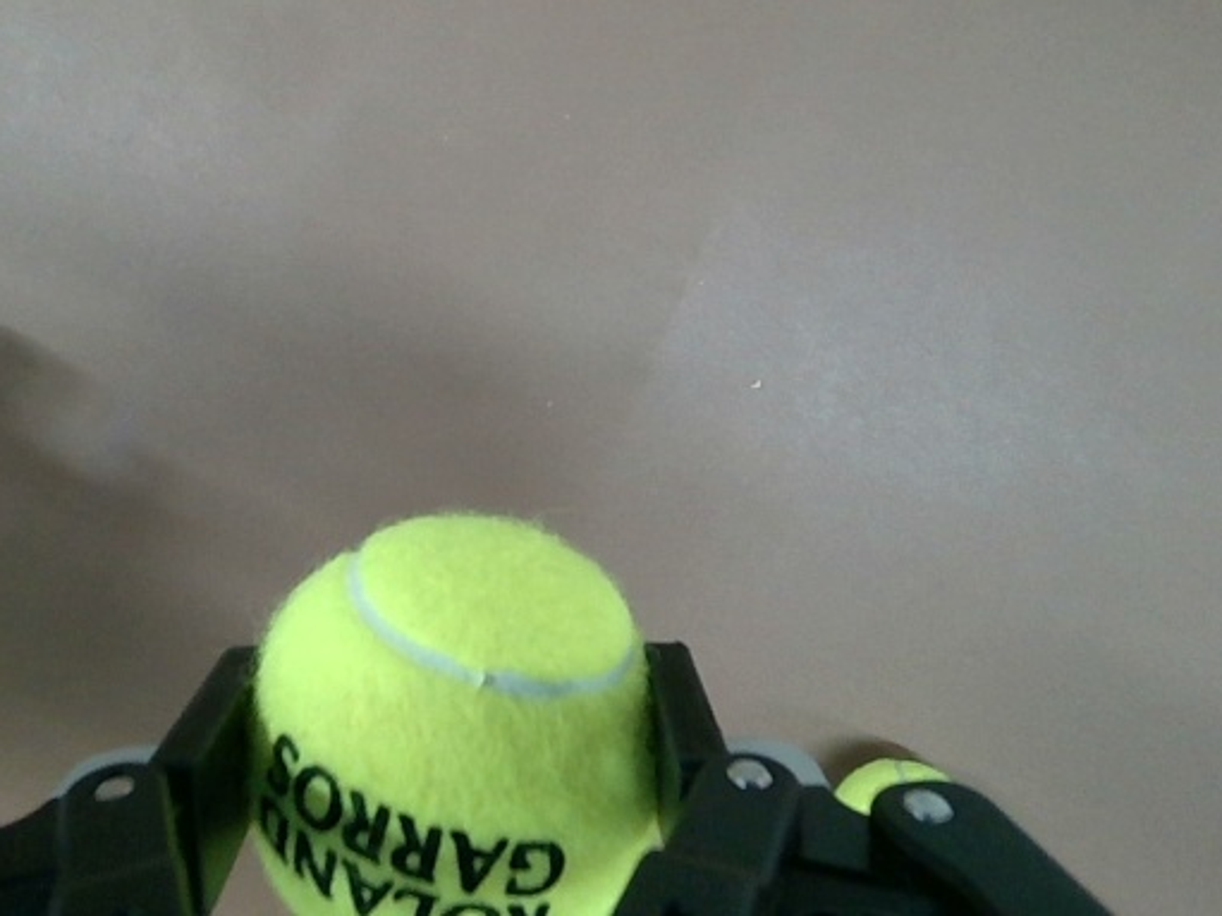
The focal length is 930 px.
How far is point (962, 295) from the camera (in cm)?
46.3
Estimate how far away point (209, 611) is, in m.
0.519
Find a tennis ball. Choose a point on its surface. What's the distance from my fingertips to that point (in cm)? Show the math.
Where the fingertips would meet: pixel (456, 682), depth ≈ 16.4 cm
Tennis ball: pixel (455, 766), depth ≈ 11.5 cm
Ahead = object depth - fingertip depth = 11.5 - 16.4 = -4.9 cm
Right of the fingertips ≈ 0.3 cm
Down from the fingertips ≈ -0.7 cm
Distance = √(ahead² + right² + down²) = √((-4.9)² + 0.3² + (-0.7)²) = 5.0 cm
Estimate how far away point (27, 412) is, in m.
0.536
